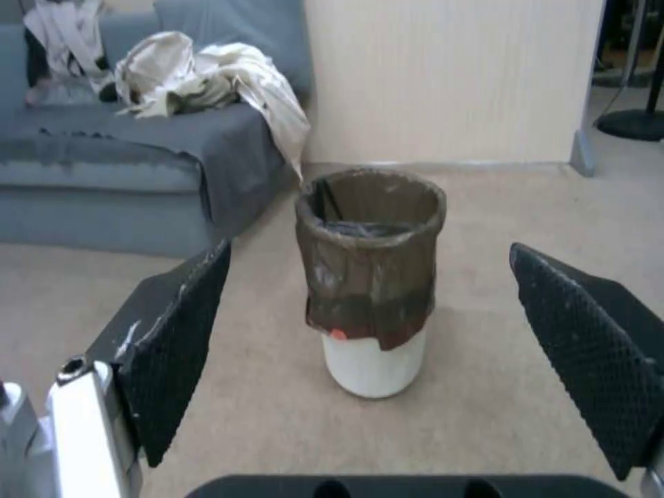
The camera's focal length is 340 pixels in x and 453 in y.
1. closer one? point (108, 72) / point (374, 448)
point (374, 448)
2. Tell me the distance from the camera to the trash can at (372, 281). Use cm. No need to be exact. Digits only.
49
3. point (133, 115) vs point (496, 418), which is further away
point (133, 115)
4. What is the direct line distance between point (133, 115) and the trash can at (372, 281), in cm? No need to be exact. Digits only.
108
